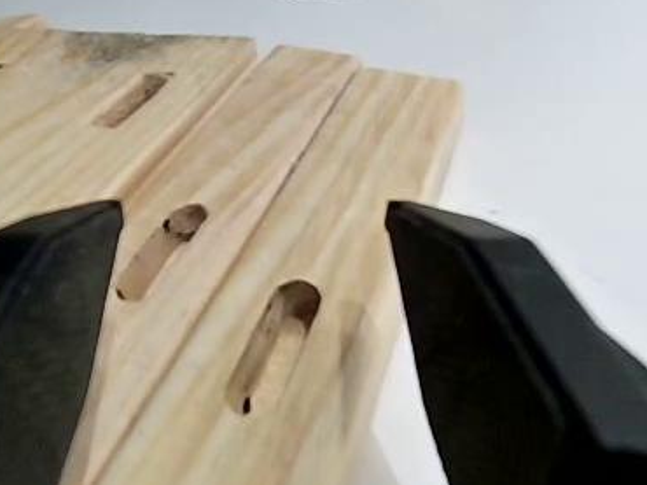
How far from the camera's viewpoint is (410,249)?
9.6 cm

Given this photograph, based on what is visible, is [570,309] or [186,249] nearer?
[570,309]

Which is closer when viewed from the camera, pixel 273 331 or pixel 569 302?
pixel 569 302

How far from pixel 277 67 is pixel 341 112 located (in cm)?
3.9

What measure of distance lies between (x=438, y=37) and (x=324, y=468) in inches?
7.97

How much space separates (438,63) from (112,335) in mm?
171

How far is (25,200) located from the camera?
0.134 metres

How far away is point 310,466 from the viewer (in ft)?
0.287

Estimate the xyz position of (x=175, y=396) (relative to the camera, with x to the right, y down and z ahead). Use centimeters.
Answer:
(-2.7, 2.8, 9.7)

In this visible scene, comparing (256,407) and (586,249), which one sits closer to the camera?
(256,407)

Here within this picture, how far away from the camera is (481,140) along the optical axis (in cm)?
17.9

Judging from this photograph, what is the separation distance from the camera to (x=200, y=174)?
14.4 cm

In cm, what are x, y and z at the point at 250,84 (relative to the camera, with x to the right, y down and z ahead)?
(-2.5, -5.4, 17.8)

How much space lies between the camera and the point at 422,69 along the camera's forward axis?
0.218 metres

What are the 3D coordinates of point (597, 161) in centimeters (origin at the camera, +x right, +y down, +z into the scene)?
(7.8, -2.4, 16.8)

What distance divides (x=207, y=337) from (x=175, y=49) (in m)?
0.135

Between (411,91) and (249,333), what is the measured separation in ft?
0.322

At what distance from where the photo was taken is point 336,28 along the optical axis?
0.838ft

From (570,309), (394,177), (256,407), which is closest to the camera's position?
(570,309)

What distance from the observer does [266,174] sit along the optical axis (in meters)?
0.143

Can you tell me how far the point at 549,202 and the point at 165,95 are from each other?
12.1 centimetres

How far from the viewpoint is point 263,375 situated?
0.101 m

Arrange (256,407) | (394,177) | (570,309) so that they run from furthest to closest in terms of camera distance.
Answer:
(394,177), (256,407), (570,309)
